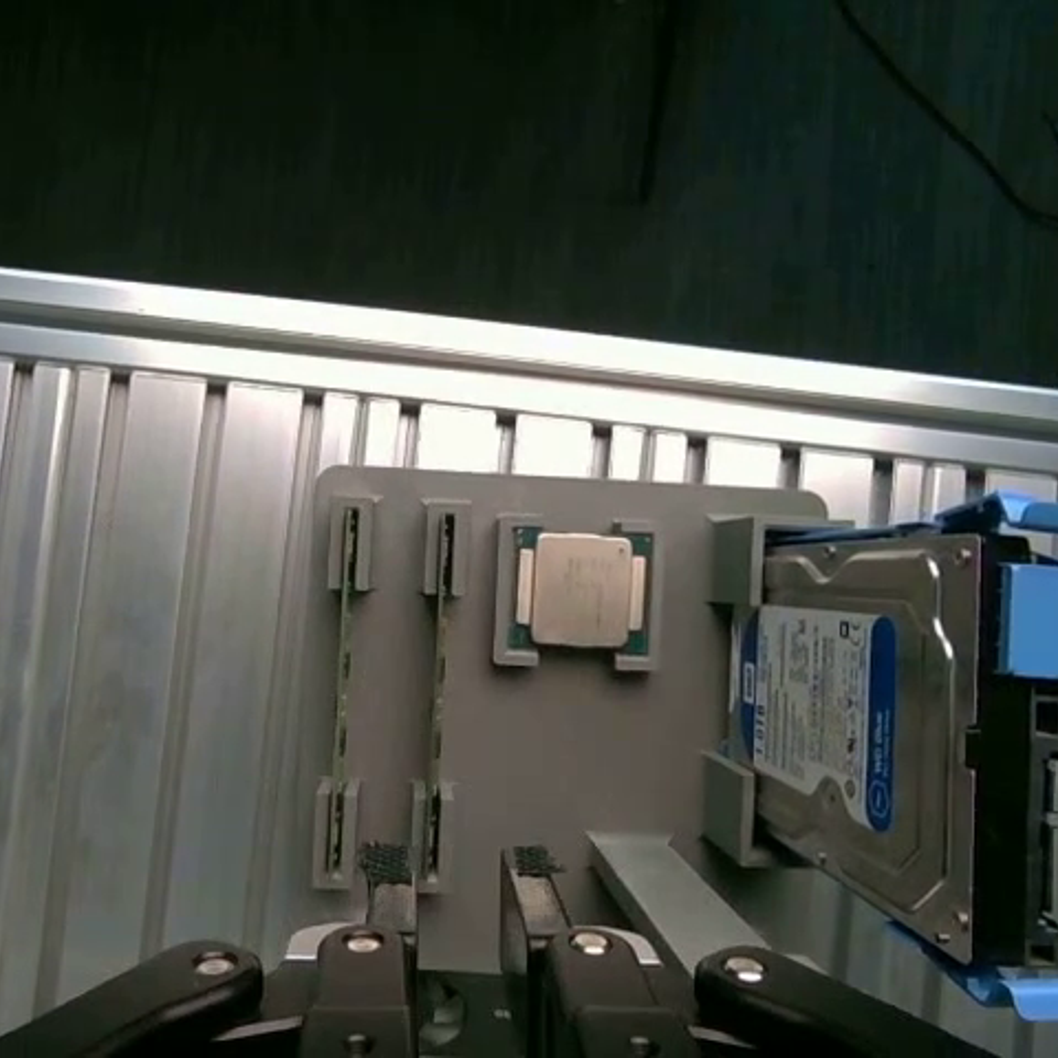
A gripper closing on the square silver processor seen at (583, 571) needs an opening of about 4 centimeters.
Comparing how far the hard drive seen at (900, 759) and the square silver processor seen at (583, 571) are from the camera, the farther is the square silver processor.
